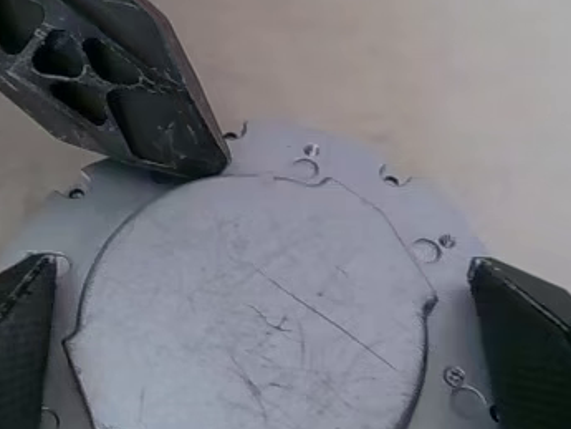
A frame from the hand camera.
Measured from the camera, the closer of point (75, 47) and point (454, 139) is point (75, 47).
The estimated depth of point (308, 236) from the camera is 4 in.
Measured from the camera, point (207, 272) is 4 in away.
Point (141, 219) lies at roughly 4 in from the camera.
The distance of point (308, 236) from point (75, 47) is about 2 in.
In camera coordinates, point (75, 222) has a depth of 4 in.
